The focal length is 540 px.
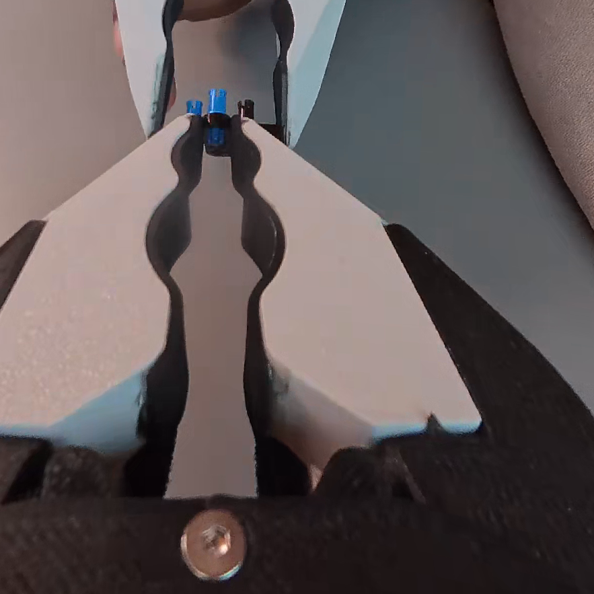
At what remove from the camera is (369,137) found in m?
0.238

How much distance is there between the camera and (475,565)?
0.193ft

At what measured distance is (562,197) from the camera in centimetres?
23.3

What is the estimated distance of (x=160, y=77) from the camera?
0.481 ft

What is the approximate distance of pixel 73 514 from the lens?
56 millimetres

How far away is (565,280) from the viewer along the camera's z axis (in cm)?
21.5

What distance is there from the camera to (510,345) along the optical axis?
8.3 centimetres
